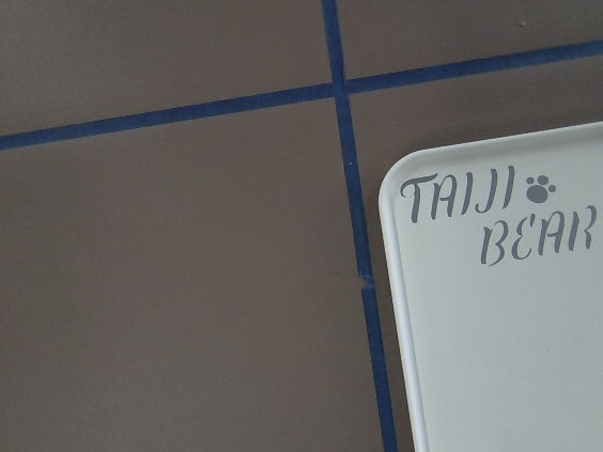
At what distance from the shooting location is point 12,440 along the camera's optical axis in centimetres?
37.0

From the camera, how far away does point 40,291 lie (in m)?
0.36

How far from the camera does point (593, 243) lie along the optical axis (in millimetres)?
343

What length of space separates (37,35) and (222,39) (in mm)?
134

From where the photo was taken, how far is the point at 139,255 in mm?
360

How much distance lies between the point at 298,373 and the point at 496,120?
0.23 meters

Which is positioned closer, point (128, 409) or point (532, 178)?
point (532, 178)

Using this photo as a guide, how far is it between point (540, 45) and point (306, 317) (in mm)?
247

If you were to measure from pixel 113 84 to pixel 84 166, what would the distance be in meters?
0.06

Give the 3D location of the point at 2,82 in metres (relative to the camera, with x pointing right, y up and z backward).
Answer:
(-0.216, 0.103, -0.358)

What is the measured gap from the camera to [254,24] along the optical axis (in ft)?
1.14

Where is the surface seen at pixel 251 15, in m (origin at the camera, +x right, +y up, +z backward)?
(-0.035, 0.146, -0.348)

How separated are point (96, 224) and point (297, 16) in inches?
8.09

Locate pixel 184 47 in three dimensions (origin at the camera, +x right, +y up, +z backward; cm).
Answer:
(-8.2, 12.5, -35.1)

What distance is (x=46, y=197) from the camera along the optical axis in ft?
1.18

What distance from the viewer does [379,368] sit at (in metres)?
0.35

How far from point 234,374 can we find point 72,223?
6.36 inches

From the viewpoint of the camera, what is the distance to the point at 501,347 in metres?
0.35

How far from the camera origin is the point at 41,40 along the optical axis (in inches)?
13.98
